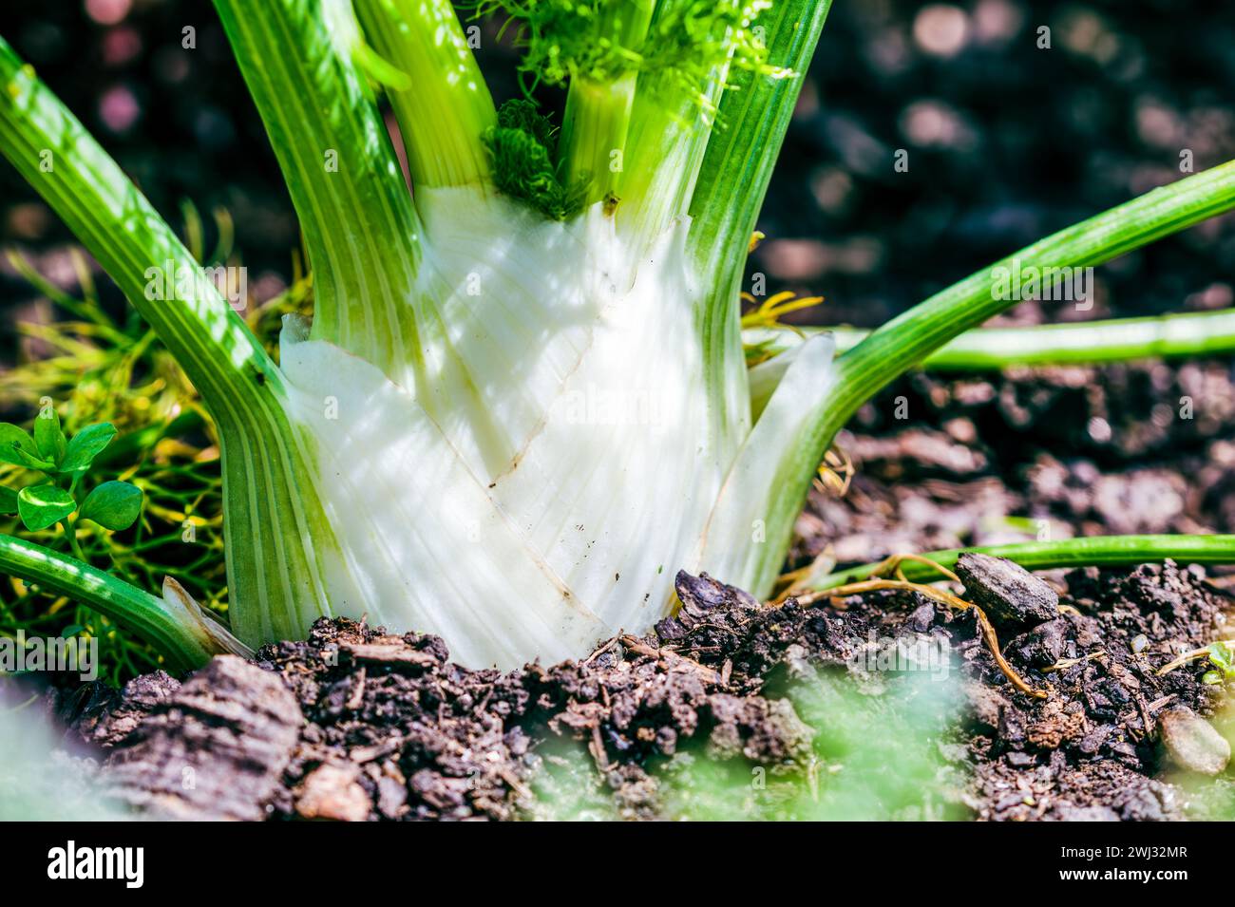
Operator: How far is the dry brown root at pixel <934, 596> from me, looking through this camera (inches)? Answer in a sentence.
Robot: From where the picture was taken, the dry brown root at pixel <934, 596> is about 12.6 in away.
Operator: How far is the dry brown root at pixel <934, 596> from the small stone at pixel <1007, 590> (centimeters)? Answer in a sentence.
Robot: The 3D distance between the dry brown root at pixel <934, 596> and the small stone at pixel <1007, 590> comes to 1.7 cm.
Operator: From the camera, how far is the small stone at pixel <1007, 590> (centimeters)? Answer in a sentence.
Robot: The small stone at pixel <1007, 590> is at a depth of 30.6 cm.
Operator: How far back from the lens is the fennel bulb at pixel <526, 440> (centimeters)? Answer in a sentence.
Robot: Measured from the camera, the fennel bulb at pixel <526, 440> is 29.5 cm away.
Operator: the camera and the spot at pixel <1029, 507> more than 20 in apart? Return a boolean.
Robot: False
